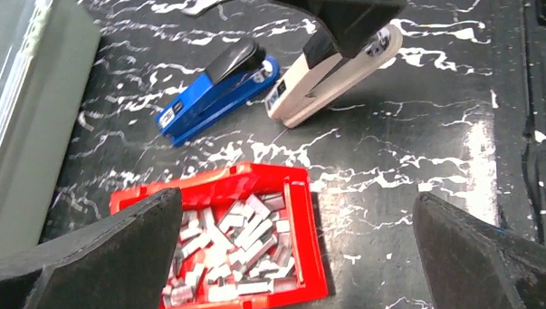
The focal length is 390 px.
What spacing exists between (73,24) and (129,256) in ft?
1.564

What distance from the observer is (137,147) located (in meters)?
0.482

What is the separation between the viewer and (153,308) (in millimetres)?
126

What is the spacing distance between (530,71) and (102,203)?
49.3 centimetres

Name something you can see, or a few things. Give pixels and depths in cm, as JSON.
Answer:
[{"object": "staples", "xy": [234, 248], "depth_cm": 40.1}, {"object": "red bin", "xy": [311, 230], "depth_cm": 36.4}]

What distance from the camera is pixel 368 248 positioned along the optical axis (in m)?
0.371

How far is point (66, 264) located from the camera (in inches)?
3.23

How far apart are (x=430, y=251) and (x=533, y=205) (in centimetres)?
29.0

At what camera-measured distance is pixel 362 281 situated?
36.3cm

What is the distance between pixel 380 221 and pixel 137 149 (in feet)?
0.970

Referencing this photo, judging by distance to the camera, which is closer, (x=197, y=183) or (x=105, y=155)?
(x=197, y=183)

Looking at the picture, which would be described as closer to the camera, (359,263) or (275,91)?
(359,263)

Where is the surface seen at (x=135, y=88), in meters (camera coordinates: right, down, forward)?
(-0.174, -0.084, 0.512)

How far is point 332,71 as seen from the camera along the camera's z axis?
0.354m

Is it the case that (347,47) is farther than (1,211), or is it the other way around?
(1,211)

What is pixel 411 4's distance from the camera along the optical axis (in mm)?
440

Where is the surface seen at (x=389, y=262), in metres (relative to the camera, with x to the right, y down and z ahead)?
(0.111, 0.101, 0.362)

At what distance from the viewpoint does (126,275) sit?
107 millimetres
